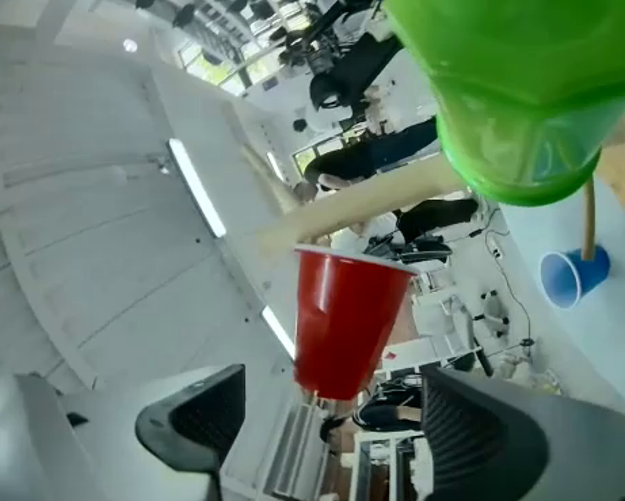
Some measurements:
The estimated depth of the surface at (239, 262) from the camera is 264 cm.
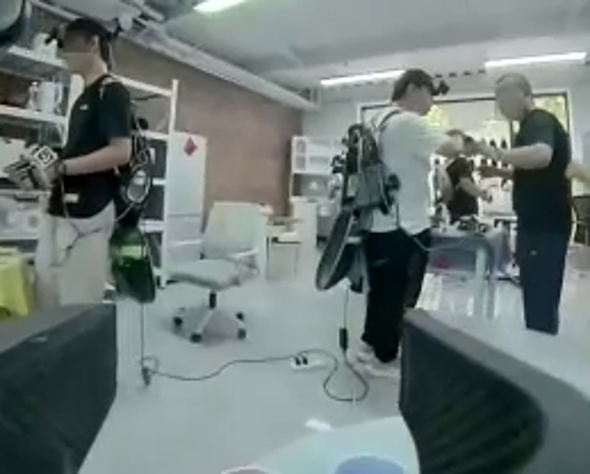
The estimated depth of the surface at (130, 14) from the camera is 260 cm.
